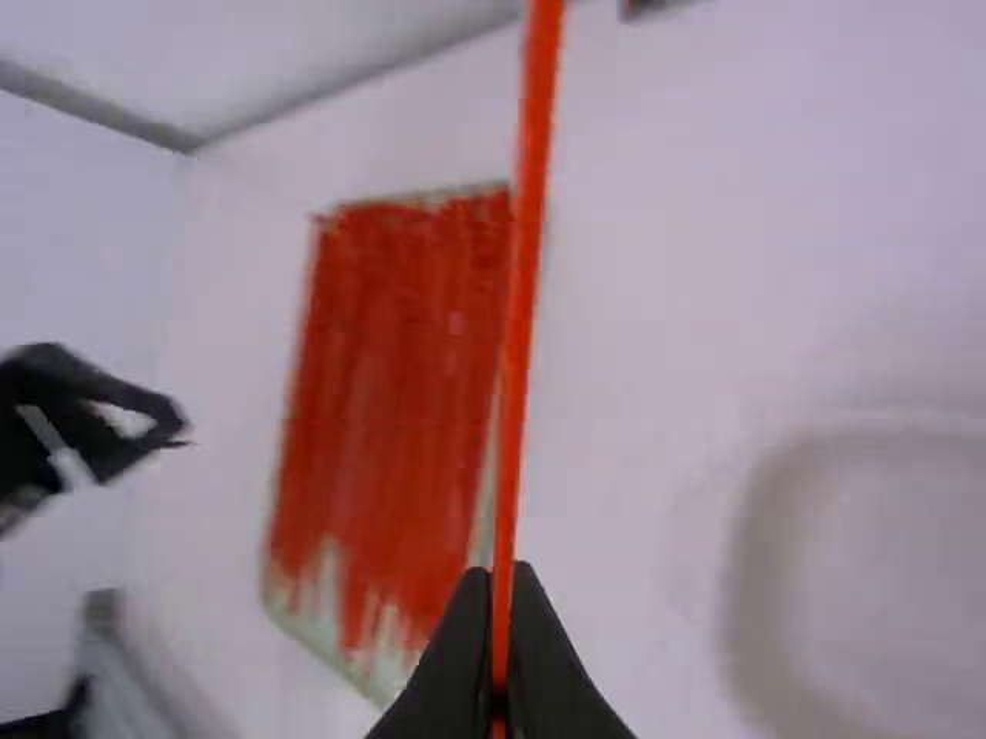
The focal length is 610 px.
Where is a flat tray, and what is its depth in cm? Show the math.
Pixel: (398, 447)
Endpoints: (356, 686), (416, 194)
Apparent size = sqrt((416 - 356)^2 + (686 - 194)^2) = 496 px
Actual size ≈ 38.3 cm
Distance = focal length * actual size / apparent size = 610 * 38.3 / 496 = 47.1 cm
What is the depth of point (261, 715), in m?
0.545
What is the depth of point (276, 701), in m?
0.531
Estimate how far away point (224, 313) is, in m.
0.700
